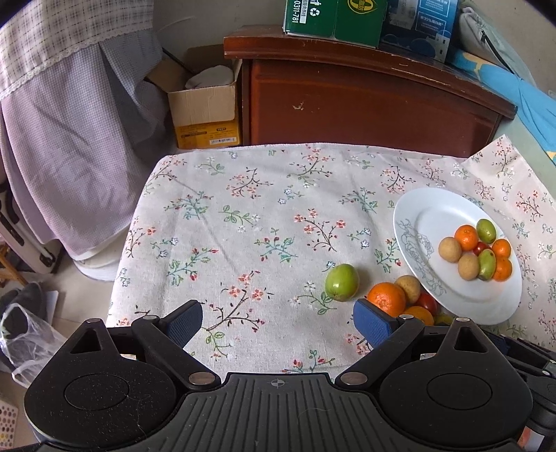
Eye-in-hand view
Prompt: Would a 5 cm slot accommodate the green fruit widthwise?
Response: yes

Prompt: For this image, determine the depth of the flowered cloth. I need it in cm. Reply in plain English.
Response: The flowered cloth appears at a camera distance of 28.9 cm.

Prompt: Find the distance between the green fruit and the camera. I need it in cm. Reply in plain English.
Response: The distance from the camera to the green fruit comes out to 20.8 cm.

